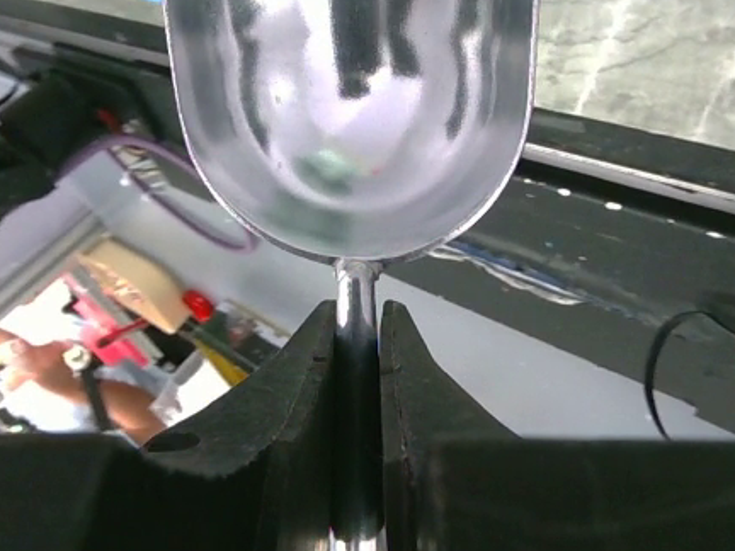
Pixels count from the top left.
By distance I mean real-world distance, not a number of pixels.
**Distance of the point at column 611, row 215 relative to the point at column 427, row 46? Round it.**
0.17 metres

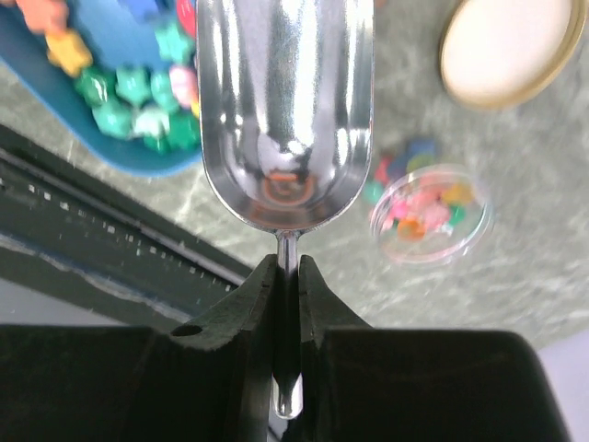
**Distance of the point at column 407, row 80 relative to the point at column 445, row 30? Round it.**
0.04 metres

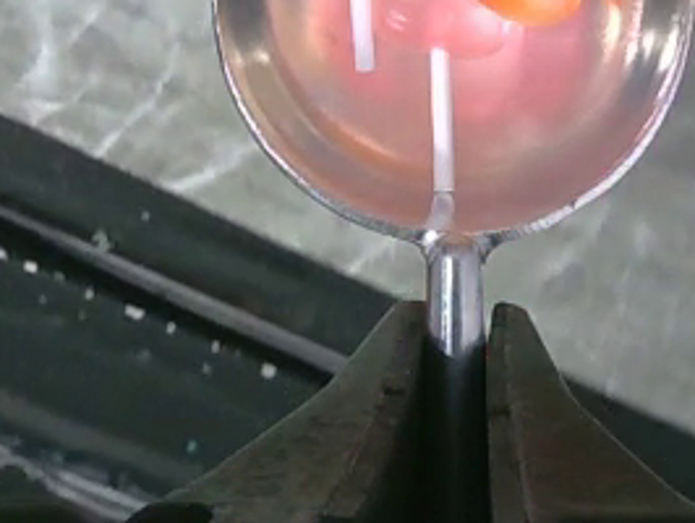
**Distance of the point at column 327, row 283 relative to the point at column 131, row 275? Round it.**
0.06 metres

